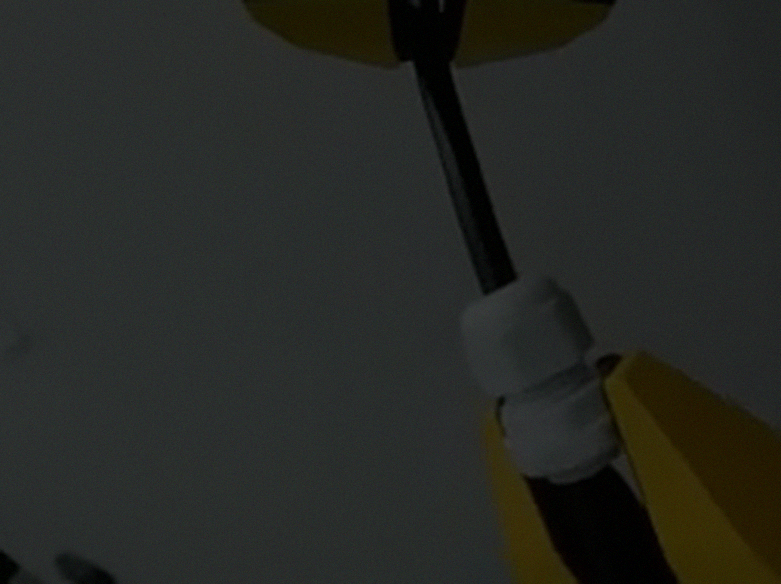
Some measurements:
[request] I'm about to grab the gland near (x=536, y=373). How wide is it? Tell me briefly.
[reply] About 17 mm across.
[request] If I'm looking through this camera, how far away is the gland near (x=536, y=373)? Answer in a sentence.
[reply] It's about 97 mm away.
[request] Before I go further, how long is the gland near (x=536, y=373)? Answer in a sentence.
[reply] It comes to about 32 mm.
